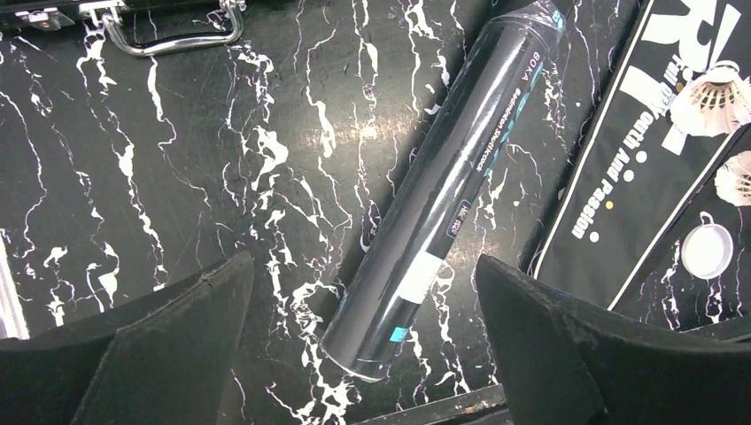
Horizontally speaking, is the tube at (520, 35) right of the tool tip?
Answer:
Yes
find the forward offset of the tube at (520, 35) from the fingertips along the tool axis
Use mm. Digits only.
Answer:
243
